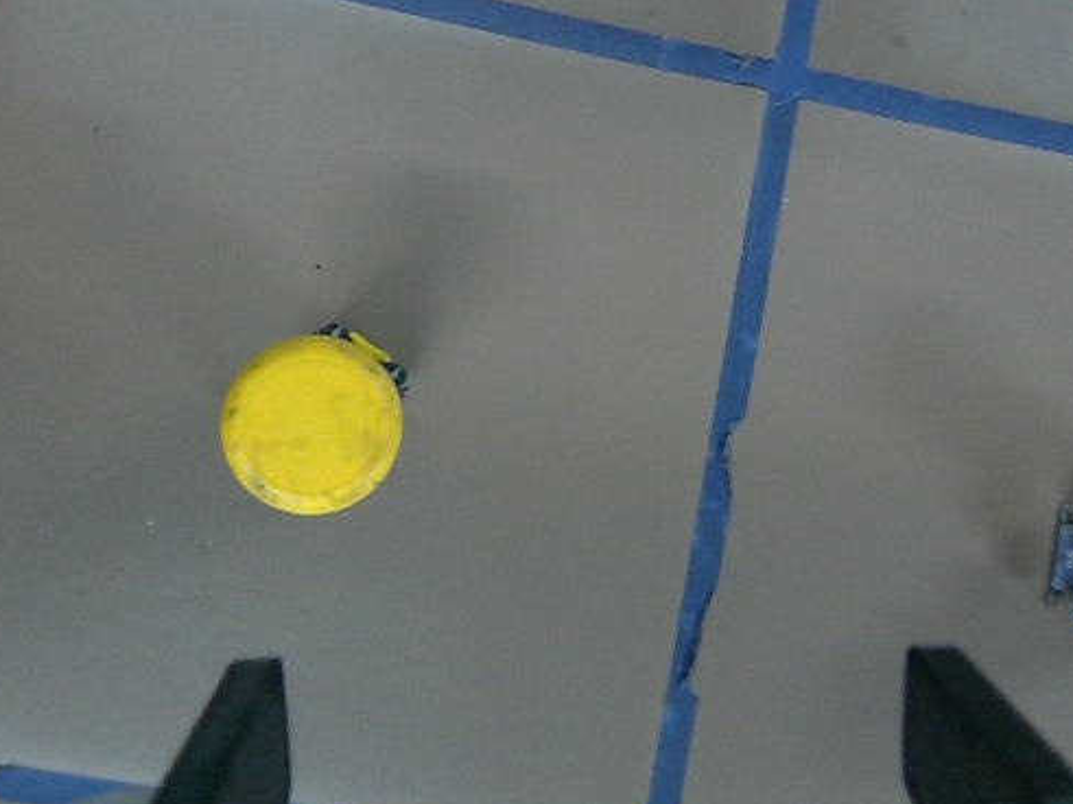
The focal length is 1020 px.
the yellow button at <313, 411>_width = 37 mm
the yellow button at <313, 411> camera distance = 213 mm
